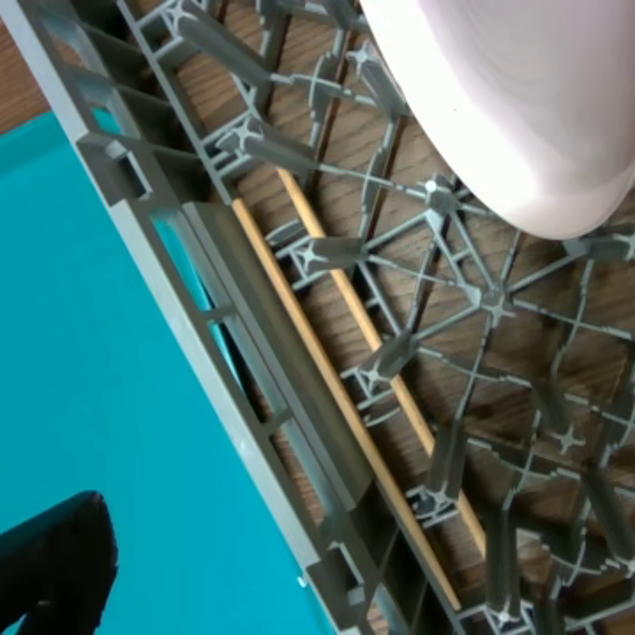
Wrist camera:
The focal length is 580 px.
How far away is the white bowl near column 531, row 106 from the hand's fingertips, in millimeters? Roughly is fine. Leave out the unit. 172
How far in the gripper's pointing direction does the chopsticks near column 337, row 390 lie beyond the fingertips, in millimeters? Roughly is fine. Leave out the unit. 183
Do I correct left or right to get aligned with the chopsticks near column 337, row 390? left
